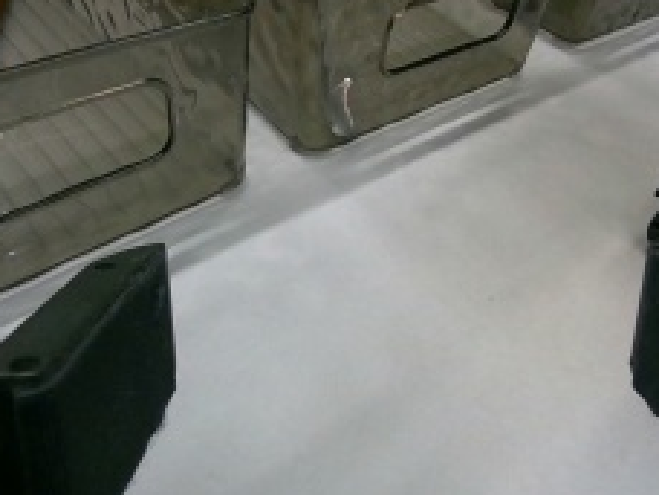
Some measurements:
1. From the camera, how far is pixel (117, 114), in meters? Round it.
0.27 m
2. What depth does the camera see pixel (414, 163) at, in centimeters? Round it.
28 cm
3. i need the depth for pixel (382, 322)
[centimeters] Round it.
22 cm
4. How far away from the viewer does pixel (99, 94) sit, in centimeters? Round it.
18 cm
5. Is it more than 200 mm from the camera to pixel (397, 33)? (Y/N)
Y
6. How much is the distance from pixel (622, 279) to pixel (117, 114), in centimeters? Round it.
22 cm
